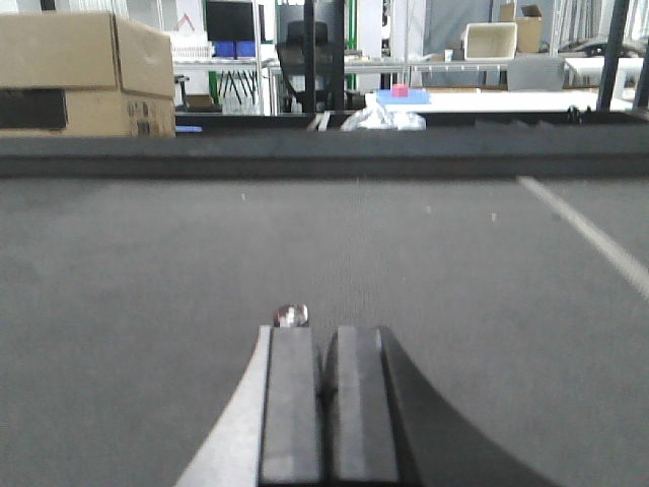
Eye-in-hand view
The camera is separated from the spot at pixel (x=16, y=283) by 546 millimetres.
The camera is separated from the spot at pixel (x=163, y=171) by 920 millimetres.
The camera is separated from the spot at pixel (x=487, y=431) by 336 millimetres.
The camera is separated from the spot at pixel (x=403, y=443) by 82 millimetres.
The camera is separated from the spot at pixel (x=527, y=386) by 376 millimetres.
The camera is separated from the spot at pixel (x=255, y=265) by 577 millimetres.
